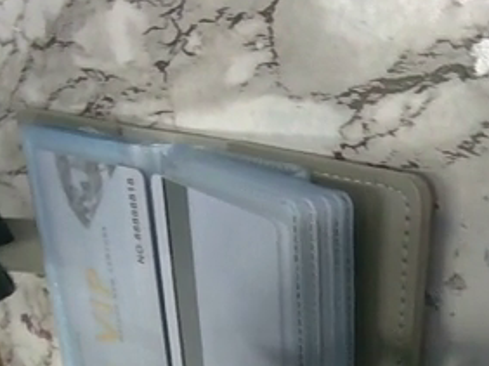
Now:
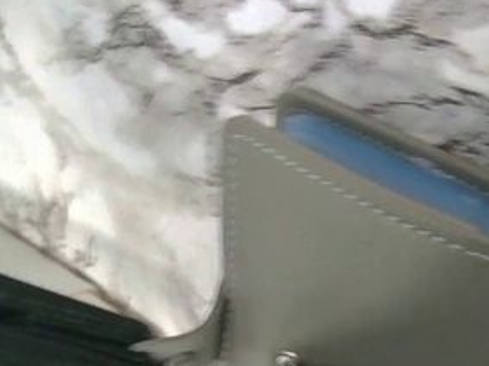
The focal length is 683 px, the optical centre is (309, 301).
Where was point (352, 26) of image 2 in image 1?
[31, 46]
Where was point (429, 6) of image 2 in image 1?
[58, 22]
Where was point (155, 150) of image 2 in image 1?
out of view
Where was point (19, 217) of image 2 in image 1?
out of view
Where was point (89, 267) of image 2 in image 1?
out of view
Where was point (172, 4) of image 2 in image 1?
out of view
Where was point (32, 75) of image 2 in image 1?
out of view
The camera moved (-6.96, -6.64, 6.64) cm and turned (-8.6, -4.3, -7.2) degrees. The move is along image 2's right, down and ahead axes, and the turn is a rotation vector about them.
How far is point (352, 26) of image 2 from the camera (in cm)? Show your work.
In image 1: (31, 46)
Lens distortion: small
With the camera's turn undone = (31, 46) rotated by (8.6, 4.3, 7.2) degrees = (113, -102)
Shift in x = 113 − 352 = -239 px
Pixels from centre = 113 − 309 = -196 px
Depth = (focal length × move right − pixels from centre × move ahead) ÷ shift = (683 × (-6.96) − (-196) × 6.64) ÷ (-239) = (-4753.68 − (-1301.44)) ÷ (-239) = -3452.24 ÷ (-239) = 14.4 cm
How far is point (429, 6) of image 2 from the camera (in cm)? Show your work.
In image 1: (58, 22)
Lens distortion: small
With the camera's turn undone = (58, 22) rotated by (8.6, 4.3, 7.2) degrees = (142, -127)
Shift in x = 142 − 429 = -287 px
Pixels from centre = 142 − 309 = -167 px
Depth = (focal length × move right − pixels from centre × move ahead) ÷ shift = (683 × (-6.96) − (-167) × 6.64) ÷ (-287) = (-4753.68 − (-1108.88)) ÷ (-287) = -3644.8 ÷ (-287) = 12.7 cm
